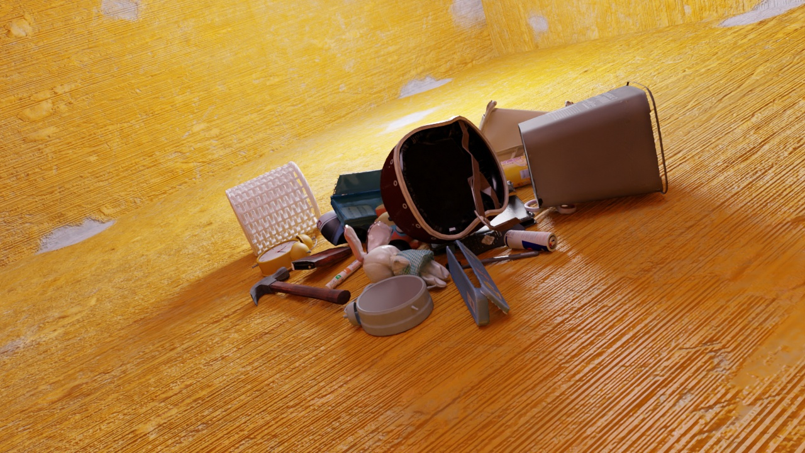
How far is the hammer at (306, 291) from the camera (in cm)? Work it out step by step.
Opposite edges: (249, 292), (349, 292)
Physical size parallel to the image plane ≈ 19.6 cm
Size in pixels = 349 - 249 = 100 px
Focal length ≈ 580 px
Distance = focal length × physical size / size in pixels = 580 × 19.6 / 100 = 113.7 cm
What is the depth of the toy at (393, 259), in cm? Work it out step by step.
Opposite edges: (344, 227), (446, 285)
Physical size parallel to the image plane ≈ 21.2 cm
Size in pixels = √((446 - 344)² + (285 - 227)²) = 117 px
Distance = focal length × physical size / size in pixels = 580 × 21.2 / 117 = 105.1 cm
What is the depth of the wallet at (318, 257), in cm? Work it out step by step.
Opposite edges: (293, 269), (351, 249)
Physical size parallel to the image plane ≈ 13.1 cm
Size in pixels = √((351 - 293)² + (269 - 249)²) = 61 px
Distance = focal length × physical size / size in pixels = 580 × 13.1 / 61 = 124.6 cm
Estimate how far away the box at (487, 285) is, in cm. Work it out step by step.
Opposite edges: (448, 246), (489, 321)
Physical size parallel to the image plane ≈ 13.6 cm
Size in pixels = √((489 - 448)² + (321 - 246)²) = 85 px
Distance = focal length × physical size / size in pixels = 580 × 13.6 / 85 = 92.8 cm
